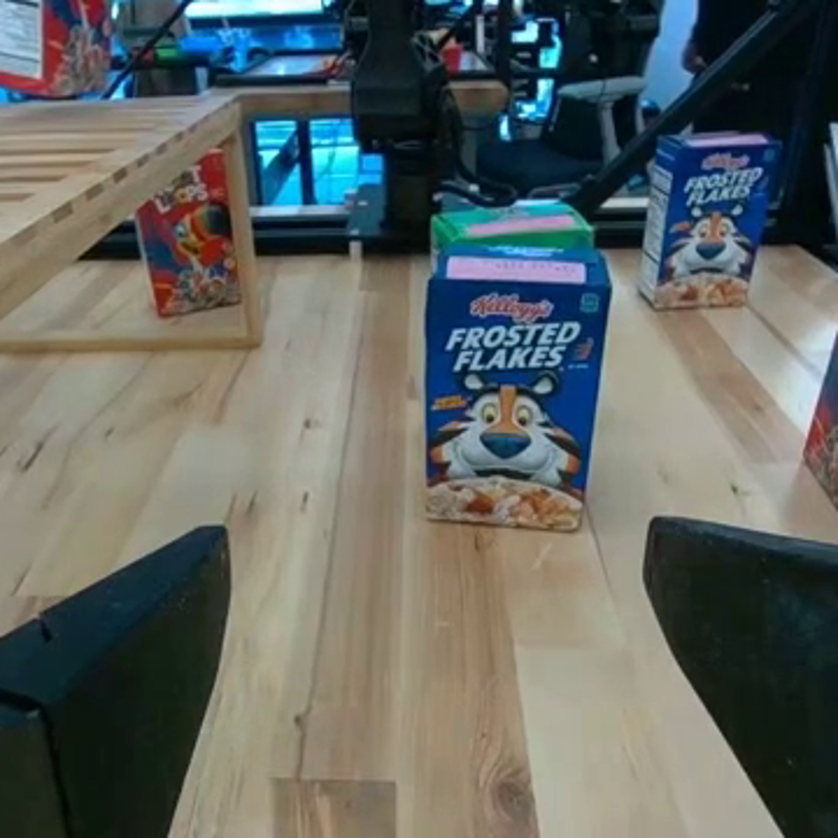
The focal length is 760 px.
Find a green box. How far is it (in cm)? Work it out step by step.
Position in the image: (541, 224)
Edges: (431, 237), (586, 224)
Span in pixels = √((586 - 431)² + (237 - 224)²) = 156 px
True span ≈ 7.8 cm
Distance = focal length · true span / span in pixels = 760 · 7.8 / 156 = 38.0 cm
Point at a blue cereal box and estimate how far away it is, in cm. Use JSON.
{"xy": [515, 299], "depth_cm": 31.4}
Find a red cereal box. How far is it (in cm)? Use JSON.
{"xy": [185, 231], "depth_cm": 59.9}
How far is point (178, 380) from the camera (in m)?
0.526
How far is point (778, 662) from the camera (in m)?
0.076
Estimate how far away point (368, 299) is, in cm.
64.8
